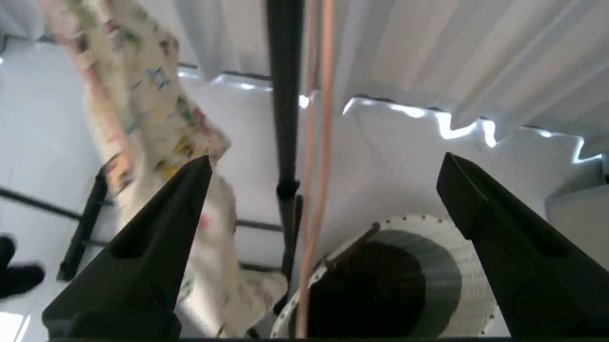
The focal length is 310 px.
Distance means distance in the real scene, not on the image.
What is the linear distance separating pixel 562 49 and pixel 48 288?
5.602 feet

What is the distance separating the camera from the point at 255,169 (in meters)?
1.159

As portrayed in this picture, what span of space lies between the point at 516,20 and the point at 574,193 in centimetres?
67.7

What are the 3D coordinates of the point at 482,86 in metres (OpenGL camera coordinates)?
(0.611, 0.289, -1.038)

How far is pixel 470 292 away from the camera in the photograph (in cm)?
72.5

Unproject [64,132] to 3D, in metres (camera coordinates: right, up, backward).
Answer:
(-0.918, 0.154, -1.185)

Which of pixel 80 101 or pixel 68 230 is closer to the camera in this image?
pixel 68 230

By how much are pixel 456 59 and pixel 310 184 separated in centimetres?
62.7

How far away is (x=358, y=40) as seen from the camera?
897 millimetres

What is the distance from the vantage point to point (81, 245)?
1.031 metres

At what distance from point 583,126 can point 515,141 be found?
0.783ft

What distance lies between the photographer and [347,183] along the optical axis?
1.154 metres

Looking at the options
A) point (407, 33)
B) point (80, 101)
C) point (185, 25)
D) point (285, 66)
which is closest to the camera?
point (285, 66)

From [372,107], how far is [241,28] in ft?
1.906

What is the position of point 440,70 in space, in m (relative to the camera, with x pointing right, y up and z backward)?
(0.462, 0.341, -1.032)

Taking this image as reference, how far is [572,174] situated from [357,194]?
85.8 cm

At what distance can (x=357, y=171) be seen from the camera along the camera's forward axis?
1.170 m

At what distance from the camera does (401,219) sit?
661mm

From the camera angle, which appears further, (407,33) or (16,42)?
(16,42)

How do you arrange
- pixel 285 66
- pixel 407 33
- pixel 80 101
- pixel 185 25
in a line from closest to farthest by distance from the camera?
pixel 285 66 → pixel 407 33 → pixel 185 25 → pixel 80 101

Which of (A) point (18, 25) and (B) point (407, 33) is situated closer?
(B) point (407, 33)

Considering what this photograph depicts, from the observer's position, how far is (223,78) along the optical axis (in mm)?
1276

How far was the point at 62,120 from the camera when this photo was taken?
1.201 metres
